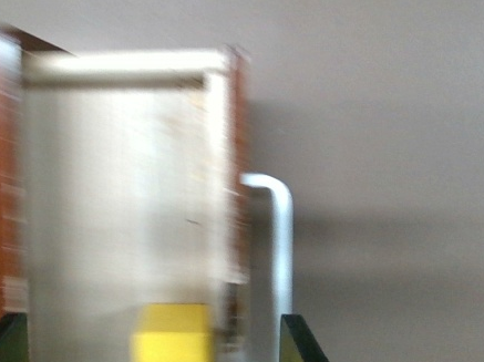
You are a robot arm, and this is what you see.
[INFO] sideways and up-down gripper shift to the yellow block at <172, 339>: 0.2 inches right; 2.5 inches down
[INFO] remaining stroke from the jaw tips to the yellow block at <172, 339>: 4.3 inches
[INFO] the handle at <280, 287> distance along gripper axis: 10.7 inches
[INFO] the handle at <280, 287> left or right of hand: right
